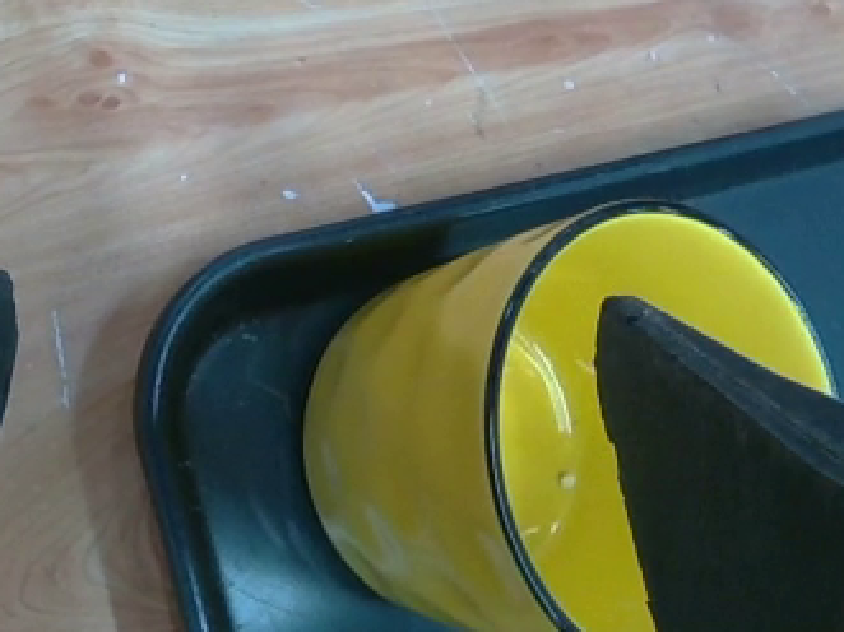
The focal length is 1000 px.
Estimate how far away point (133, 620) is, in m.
0.21
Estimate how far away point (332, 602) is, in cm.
23.4
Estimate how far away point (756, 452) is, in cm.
9.5
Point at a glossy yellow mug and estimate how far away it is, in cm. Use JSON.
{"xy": [483, 442], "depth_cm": 17.1}
